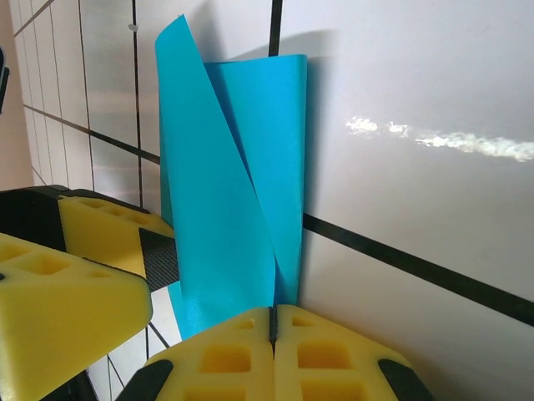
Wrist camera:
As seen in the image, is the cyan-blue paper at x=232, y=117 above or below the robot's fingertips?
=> above
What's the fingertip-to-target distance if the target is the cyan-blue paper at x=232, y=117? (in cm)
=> 6.1 cm
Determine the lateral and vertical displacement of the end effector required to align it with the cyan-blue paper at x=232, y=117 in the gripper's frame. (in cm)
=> 1.2 cm left; 5.2 cm up
